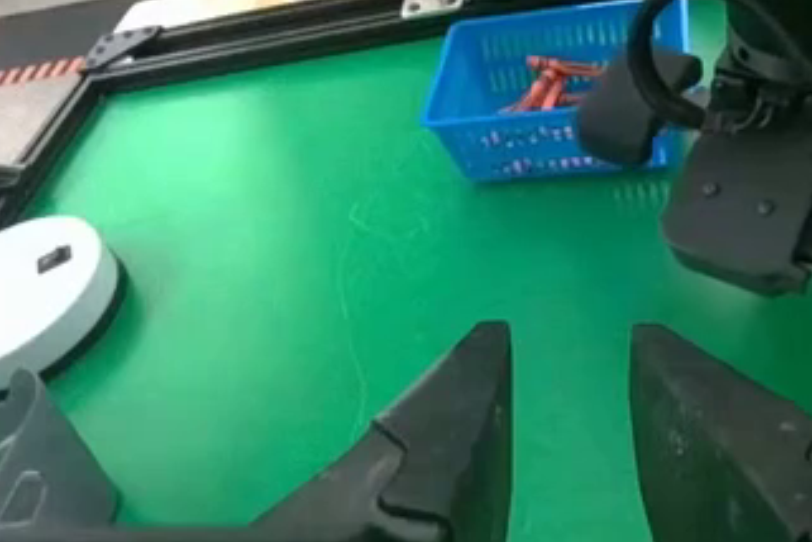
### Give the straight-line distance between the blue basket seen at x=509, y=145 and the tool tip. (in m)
Estimated at 0.370 m.

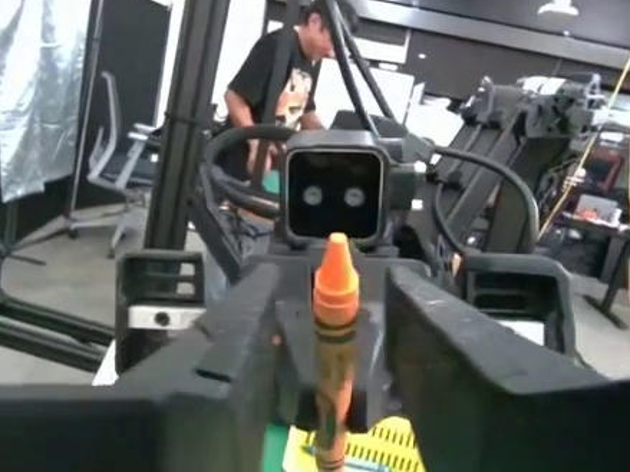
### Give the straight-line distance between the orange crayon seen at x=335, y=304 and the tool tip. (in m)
Estimated at 0.016 m.

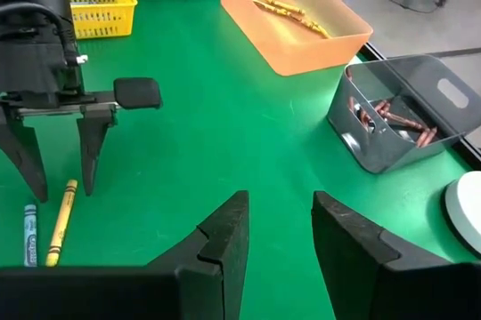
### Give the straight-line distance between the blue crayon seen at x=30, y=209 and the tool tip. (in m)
Estimated at 0.278 m.

